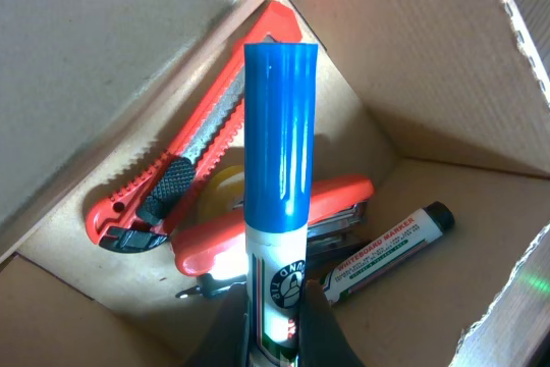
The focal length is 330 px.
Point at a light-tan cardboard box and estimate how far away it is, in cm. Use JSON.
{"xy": [442, 122], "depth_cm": 15.9}
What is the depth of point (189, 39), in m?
0.163
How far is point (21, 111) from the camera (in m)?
0.145
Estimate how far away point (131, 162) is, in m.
0.164
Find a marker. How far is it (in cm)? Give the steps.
Location: (429, 223)
Opposite edges: (378, 238), (394, 264)
Apparent span = √((394 − 378)² + (264 − 238)²) = 31 px
Actual span ≈ 1.4 cm
Distance = focal length × actual span / apparent span = 330 × 1.4 / 31 = 14.9 cm
